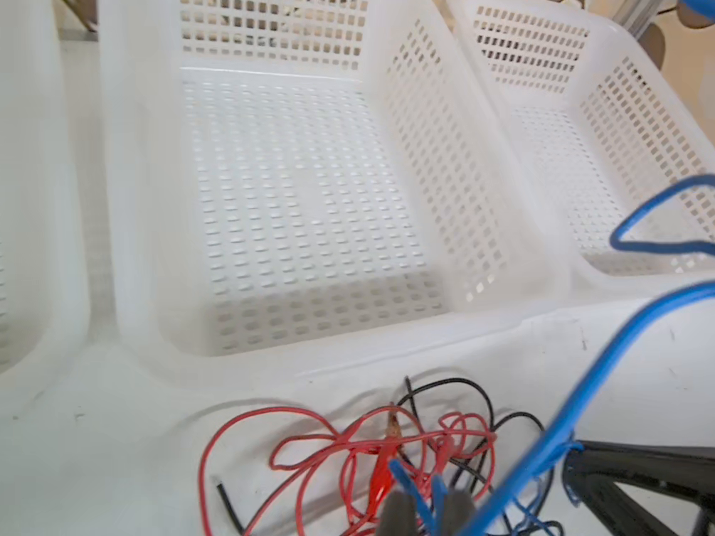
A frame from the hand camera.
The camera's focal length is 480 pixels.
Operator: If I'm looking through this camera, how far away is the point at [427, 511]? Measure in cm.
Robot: The depth is 28.8 cm.
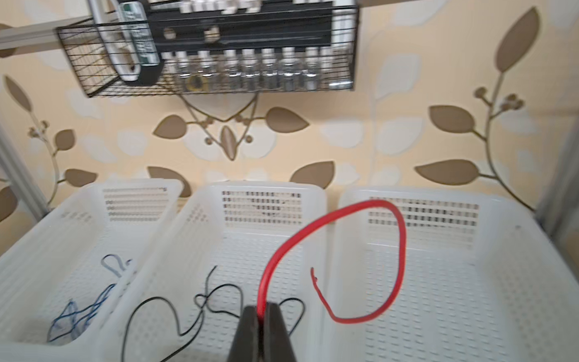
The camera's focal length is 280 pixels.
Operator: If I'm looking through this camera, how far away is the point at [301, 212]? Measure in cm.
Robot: The depth is 55.2 cm.
